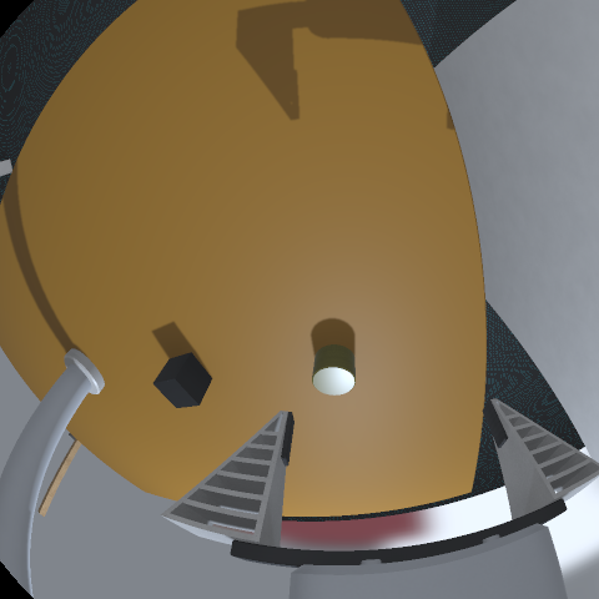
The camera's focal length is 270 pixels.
By how much, and which way, is the spot at pixel (437, 325) off to the side of the gripper in centimeters?
I'd say 6.5 centimeters right.
What's the offset between my fingertips and the spot at pixel (340, 212), per axis of my own frame in centimeters?
2.5 centimeters left, 6.3 centimeters up and 12.1 centimeters forward in the gripper frame.
How big is the sideways gap from the hand to the cylinder, and which way in centimeters?
I'd say 3.0 centimeters left.
How far off is the block from the hand's fingertips in centimeters?
The block is 22.3 centimeters away.
